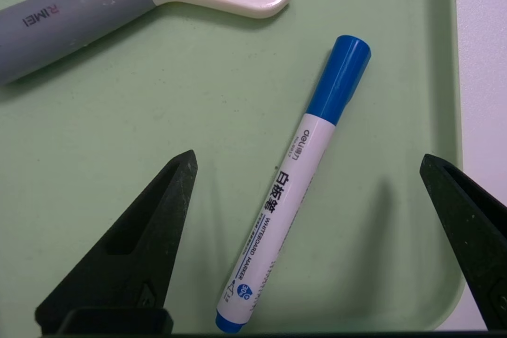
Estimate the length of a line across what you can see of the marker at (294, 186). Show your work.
Physical size ≈ 1.5 cm
Edge pixels: (275, 178), (306, 191)
Apparent size = √((306 − 275)² + (191 − 178)²) = 34 px
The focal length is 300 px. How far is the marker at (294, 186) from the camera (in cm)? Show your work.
Distance = focal length × physical size ÷ apparent size = 300 × 1.5 ÷ 34 = 13.2 cm
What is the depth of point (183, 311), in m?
0.150
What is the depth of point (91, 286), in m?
0.065
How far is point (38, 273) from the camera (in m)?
0.146
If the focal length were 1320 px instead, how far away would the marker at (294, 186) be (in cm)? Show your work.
Distance = focal length × physical size ÷ apparent size = 1320 × 1.5 ÷ 34 = 58.2 cm
